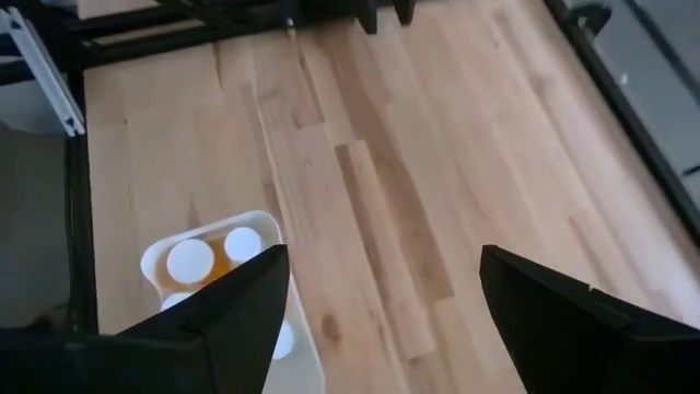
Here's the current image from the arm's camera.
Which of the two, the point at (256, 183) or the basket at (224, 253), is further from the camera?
the point at (256, 183)
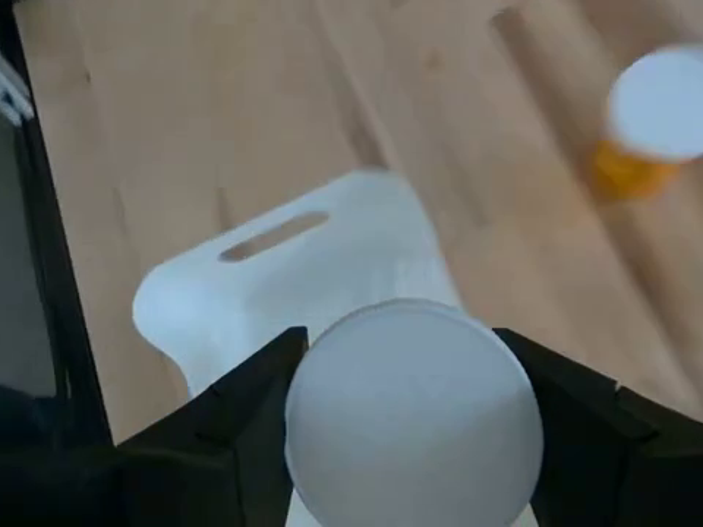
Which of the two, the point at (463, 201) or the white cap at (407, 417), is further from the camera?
the point at (463, 201)
